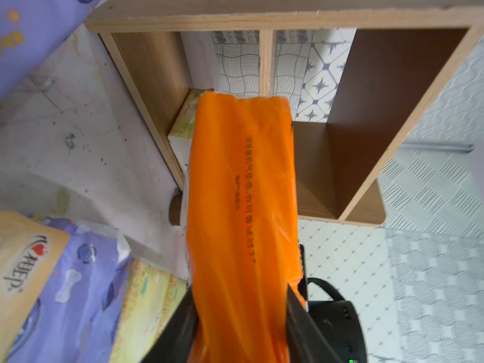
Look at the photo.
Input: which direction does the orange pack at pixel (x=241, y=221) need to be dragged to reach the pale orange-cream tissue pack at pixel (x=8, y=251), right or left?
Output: Left.
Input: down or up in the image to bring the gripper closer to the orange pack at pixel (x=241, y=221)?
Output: Up.
